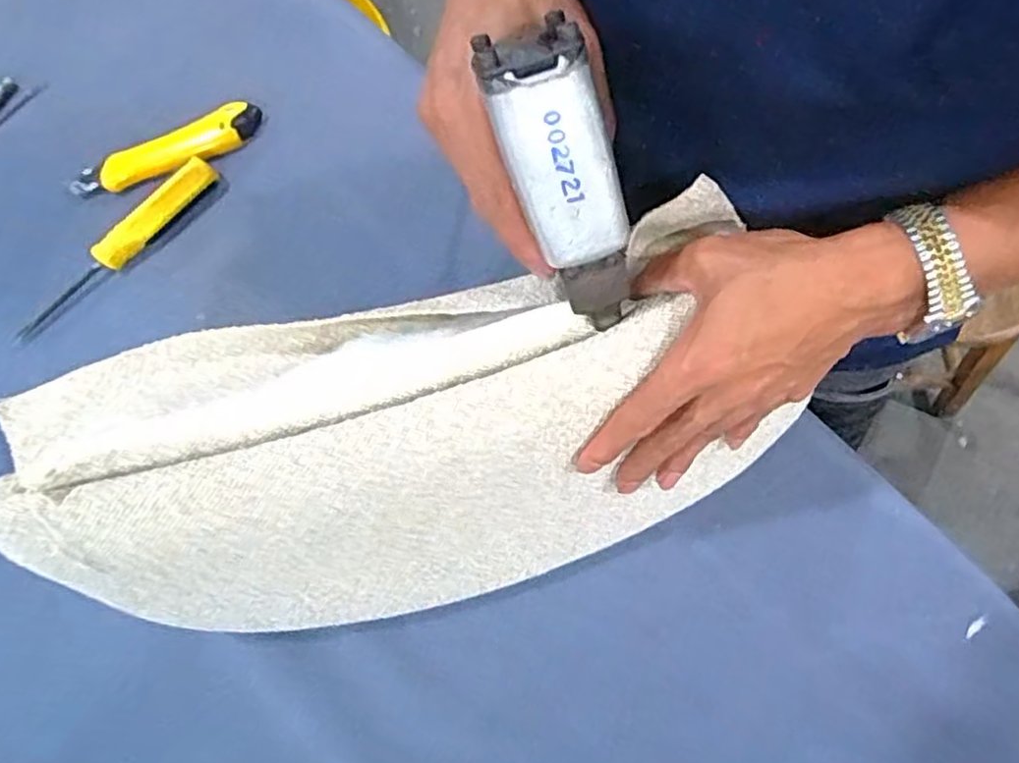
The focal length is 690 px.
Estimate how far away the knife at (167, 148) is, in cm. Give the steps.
Opposite edges: (76, 194), (262, 111)
Real span across the line of sight: about 17.7 cm
Span in the image = sqrt((262 - 76)^2 + (194 - 111)^2) = 204 px
Depth = focal length * real span / span in the image = 690 * 17.7 / 204 = 59.9 cm
